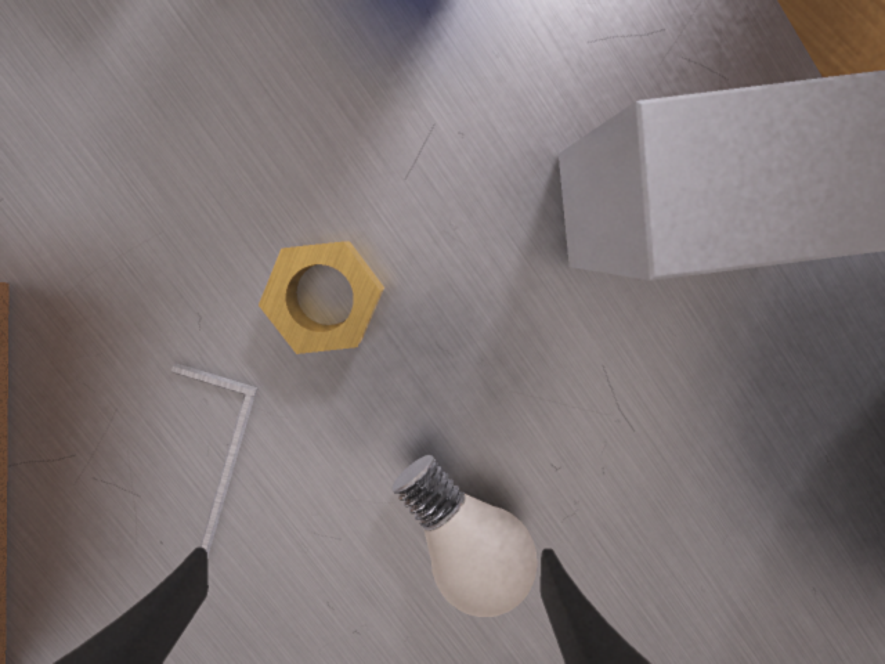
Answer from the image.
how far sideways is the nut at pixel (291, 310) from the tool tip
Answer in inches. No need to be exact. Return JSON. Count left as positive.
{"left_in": 1}
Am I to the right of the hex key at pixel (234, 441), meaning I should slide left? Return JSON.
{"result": true}
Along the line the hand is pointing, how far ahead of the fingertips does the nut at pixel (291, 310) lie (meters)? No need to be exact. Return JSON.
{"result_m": 0.06}
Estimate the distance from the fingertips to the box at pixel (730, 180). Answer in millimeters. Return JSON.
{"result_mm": 114}
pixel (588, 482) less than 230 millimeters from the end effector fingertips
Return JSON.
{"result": true}
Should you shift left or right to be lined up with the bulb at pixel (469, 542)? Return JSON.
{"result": "right"}
